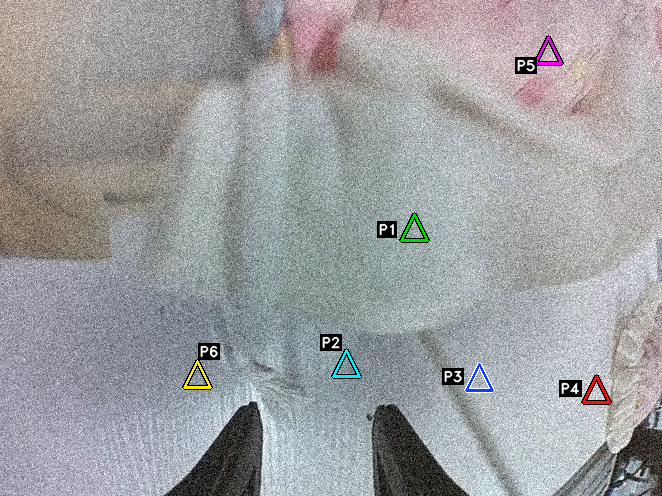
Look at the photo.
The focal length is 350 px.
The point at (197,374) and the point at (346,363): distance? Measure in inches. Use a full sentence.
A straight line from the point at (197,374) to the point at (346,363) would be 2.8 inches long.
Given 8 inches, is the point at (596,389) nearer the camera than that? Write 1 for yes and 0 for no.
0
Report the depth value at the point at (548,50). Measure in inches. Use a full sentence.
The image puts the point at (548,50) at a depth of 2.4 inches.
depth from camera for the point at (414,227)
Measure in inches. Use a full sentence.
The distance between the lens and the point at (414,227) is 2.3 inches.
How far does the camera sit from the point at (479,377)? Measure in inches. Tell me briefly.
The point at (479,377) sits 8.2 inches from the camera.
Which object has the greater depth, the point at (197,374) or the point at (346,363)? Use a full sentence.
Of the two, the point at (197,374) and the point at (346,363), the farther is the point at (346,363).
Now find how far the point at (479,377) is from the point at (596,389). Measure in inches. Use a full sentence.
Measured point to point, the point at (596,389) and the point at (479,377) are 10.4 inches apart.
